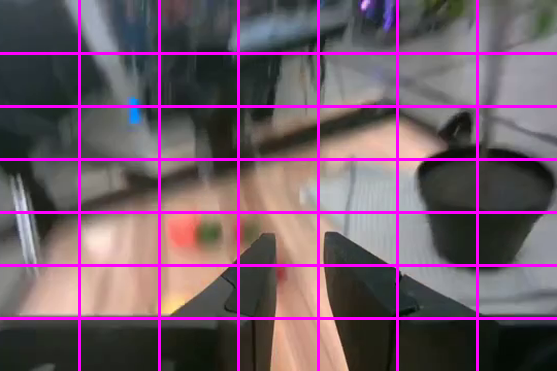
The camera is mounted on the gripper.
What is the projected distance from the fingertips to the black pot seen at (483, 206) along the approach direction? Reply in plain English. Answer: The forward offset of the black pot seen at (483, 206) from the gripper's fingertips along the gripper's pointing direction is 17.4 centimetres.
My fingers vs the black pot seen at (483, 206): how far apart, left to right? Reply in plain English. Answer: With respect to the gripper tips, the lateral displacement of the black pot seen at (483, 206) is 17.9 centimetres right.
